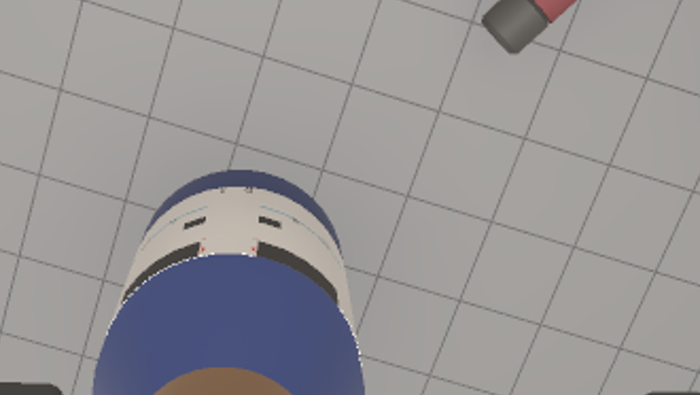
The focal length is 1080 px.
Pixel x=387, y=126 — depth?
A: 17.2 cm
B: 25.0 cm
B
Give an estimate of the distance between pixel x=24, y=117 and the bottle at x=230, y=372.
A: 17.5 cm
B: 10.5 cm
B
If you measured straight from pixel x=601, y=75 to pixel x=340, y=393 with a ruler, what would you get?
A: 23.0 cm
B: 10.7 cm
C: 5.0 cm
B
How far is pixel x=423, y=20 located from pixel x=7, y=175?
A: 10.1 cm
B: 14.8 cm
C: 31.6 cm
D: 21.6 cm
A
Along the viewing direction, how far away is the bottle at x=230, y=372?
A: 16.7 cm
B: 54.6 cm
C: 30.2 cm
A
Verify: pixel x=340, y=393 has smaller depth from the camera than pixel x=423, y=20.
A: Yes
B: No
A
